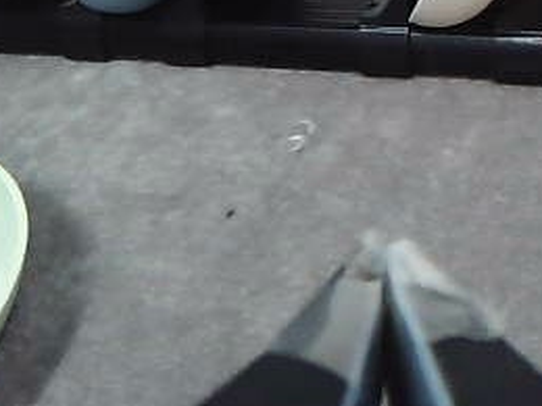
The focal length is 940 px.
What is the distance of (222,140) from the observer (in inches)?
15.48

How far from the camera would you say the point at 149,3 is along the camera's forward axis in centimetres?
43.7

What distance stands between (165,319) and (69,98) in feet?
0.527

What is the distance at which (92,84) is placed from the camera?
0.451 metres

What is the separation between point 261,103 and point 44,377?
152 millimetres

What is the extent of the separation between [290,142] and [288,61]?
5.9 cm

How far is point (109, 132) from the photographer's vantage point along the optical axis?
415mm

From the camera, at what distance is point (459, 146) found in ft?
1.178

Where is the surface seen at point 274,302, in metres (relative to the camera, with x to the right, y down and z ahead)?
(0.001, 0.032, 0.315)

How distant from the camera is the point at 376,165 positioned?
360 millimetres

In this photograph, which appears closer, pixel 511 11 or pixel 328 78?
pixel 511 11

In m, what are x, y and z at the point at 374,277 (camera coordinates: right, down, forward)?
(0.013, 0.009, 0.118)

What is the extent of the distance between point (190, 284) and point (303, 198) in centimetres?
5.3

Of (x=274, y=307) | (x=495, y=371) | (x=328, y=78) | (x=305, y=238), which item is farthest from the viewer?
(x=328, y=78)

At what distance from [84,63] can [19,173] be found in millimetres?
85

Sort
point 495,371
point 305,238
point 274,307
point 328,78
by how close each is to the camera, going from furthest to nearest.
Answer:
point 328,78, point 305,238, point 274,307, point 495,371

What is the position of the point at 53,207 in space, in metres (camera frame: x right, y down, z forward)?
(-0.083, 0.001, 0.381)

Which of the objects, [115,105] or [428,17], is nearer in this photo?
[428,17]

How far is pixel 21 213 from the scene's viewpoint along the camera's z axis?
0.338 m

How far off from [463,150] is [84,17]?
0.203m

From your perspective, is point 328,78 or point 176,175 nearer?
point 176,175

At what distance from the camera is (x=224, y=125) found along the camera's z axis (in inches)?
15.80

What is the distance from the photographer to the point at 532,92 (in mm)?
377
